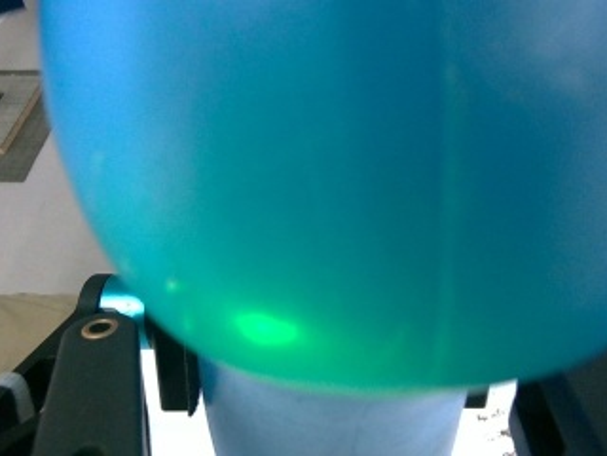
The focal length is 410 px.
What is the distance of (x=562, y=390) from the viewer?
2.57 inches

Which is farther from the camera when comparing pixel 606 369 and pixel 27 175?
pixel 27 175

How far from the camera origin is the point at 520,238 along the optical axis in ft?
0.173

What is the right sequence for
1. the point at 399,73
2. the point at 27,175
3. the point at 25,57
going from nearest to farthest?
1. the point at 399,73
2. the point at 27,175
3. the point at 25,57

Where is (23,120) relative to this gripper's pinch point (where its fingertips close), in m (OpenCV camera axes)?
(-0.998, -0.391, 1.267)

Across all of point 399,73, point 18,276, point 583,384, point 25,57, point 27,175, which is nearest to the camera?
point 399,73

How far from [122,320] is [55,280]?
114.5 cm

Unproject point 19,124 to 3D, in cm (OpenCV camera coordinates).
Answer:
(-100.3, -36.7, 136.4)

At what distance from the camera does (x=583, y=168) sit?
2.01 inches

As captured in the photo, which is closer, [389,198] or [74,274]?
[389,198]

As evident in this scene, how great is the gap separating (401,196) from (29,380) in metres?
0.072

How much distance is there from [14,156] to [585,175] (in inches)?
63.16

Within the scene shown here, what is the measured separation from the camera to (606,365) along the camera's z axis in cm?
6.9

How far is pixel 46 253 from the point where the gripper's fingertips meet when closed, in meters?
1.195

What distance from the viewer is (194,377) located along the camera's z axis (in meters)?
0.085

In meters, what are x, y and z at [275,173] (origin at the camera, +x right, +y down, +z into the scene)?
(-0.003, -0.006, 0.049)

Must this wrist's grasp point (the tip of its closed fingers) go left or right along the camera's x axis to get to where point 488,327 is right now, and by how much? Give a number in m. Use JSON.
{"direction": "right", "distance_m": 0.026}

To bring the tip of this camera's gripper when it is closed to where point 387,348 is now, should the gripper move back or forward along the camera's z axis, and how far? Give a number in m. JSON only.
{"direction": "back", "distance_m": 0.057}

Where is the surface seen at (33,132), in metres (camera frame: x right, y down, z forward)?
(-0.952, -0.338, 1.363)

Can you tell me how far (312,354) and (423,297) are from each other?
17 mm

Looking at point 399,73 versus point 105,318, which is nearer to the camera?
point 399,73

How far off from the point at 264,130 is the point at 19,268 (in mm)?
1257

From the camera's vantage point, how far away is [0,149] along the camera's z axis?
1280 mm

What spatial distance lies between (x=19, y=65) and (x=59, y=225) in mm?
912

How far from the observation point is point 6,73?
152.6 centimetres

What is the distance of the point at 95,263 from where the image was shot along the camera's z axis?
1.067 meters

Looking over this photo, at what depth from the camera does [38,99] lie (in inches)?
58.01
